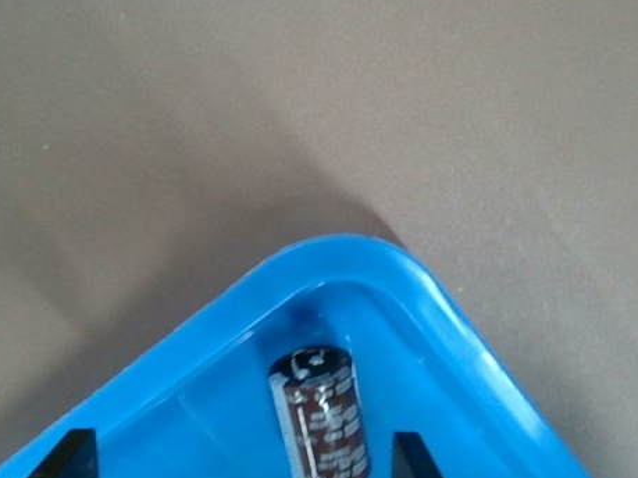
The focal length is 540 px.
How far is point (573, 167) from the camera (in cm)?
18.1
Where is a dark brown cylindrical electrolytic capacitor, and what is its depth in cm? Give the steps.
Pixel: (312, 380)
Endpoints: (281, 429), (359, 415)
Span in the image = √((359 - 281)² + (429 - 415)²) = 79 px
Real span ≈ 2.7 cm
Depth = focal length · real span / span in the image = 540 · 2.7 / 79 = 18.5 cm
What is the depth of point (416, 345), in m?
0.193
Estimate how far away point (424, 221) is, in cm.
18.9
